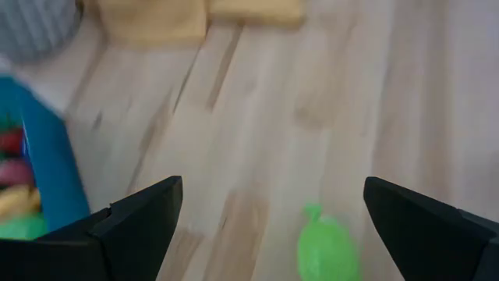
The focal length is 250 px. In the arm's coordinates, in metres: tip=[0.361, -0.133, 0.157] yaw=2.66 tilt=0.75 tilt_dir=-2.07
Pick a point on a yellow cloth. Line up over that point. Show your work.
Yellow cloth: at (274, 12)
Spot straight below the gripper: (260, 222)
Gap right in the picture ≈ 0.022 m
Gap up in the picture ≈ 0.253 m
Picture right, in the arm's axes = (cos(yaw), sin(yaw)) = (cos(2.66), sin(2.66)) = (-0.886, 0.463)
Picture up, in the arm's axes = (-sin(yaw), cos(yaw)) = (-0.463, -0.886)
Move = gap right × picture right + gap up × picture up = 0.022 × (-0.886, 0.463) + 0.253 × (-0.463, -0.886) = (-0.137, -0.214) m
Target = tip + move = (0.361, -0.133) + (-0.137, -0.214) = (0.224, -0.347) m
Length of the move = √((-0.137)² + (-0.214)²) = 0.254 m
Lined up already (within 0.02 m)? 0.254 ≥ 0.02, so no
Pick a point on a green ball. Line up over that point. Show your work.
Green ball: at (328, 260)
Spot straight below the gripper: (260, 222)
Gap right in the picture ≈ 0.052 m
Gap up in the picture ≈ -0.033 m
Picture right, in the arm's axes = (cos(yaw), sin(yaw)) = (cos(2.66), sin(2.66)) = (-0.886, 0.463)
Picture up, in the arm's axes = (-sin(yaw), cos(yaw)) = (-0.463, -0.886)
Move = gap right × picture right + gap up × picture up = 0.052 × (-0.886, 0.463) + (-0.033) × (-0.463, -0.886) = (-0.031, 0.053) m
Target = tip + move = (0.361, -0.133) + (-0.031, 0.053) = (0.330, -0.080) m
Length of the move = √((-0.031)² + 0.053²) = 0.061 m
Lined up already (within 0.02 m)? 0.061 ≥ 0.02, so no
